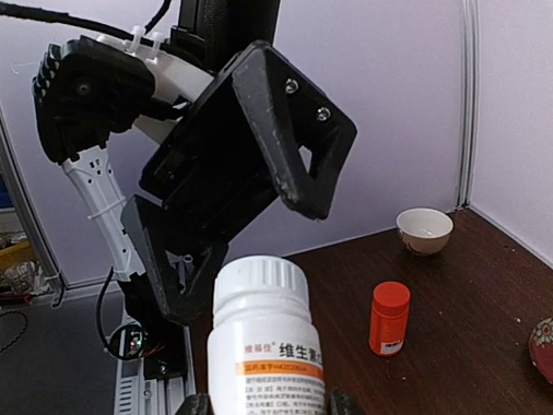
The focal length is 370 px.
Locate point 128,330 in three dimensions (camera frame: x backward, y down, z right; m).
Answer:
(-0.605, 0.221, -0.265)

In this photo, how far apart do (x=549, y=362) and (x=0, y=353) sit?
3.159 feet

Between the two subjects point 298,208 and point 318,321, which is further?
point 318,321

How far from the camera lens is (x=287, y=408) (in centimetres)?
7.6

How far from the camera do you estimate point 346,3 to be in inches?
25.28

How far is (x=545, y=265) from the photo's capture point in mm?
617

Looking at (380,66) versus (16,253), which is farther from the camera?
(16,253)

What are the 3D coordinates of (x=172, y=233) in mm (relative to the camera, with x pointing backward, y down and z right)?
(-189, 13, -55)

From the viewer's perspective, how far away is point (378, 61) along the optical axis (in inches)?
27.95

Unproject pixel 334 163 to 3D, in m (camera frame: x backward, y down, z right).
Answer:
(-0.159, -0.019, 0.025)

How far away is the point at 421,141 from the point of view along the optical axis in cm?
81.8

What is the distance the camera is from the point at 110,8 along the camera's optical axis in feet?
1.77

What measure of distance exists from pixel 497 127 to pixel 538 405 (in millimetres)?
602

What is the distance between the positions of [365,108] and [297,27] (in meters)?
0.22

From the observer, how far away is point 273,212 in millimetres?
783

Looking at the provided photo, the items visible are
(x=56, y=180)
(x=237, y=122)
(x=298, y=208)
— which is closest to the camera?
(x=298, y=208)

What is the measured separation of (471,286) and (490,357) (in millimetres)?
171

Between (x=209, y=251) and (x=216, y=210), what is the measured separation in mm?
25

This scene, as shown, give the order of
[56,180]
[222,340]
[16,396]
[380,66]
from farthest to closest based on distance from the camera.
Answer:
[380,66], [56,180], [16,396], [222,340]

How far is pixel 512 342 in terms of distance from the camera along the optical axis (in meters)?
0.48

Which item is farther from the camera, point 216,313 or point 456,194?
point 456,194

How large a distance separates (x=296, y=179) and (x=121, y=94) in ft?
0.33

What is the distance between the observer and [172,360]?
0.53 m
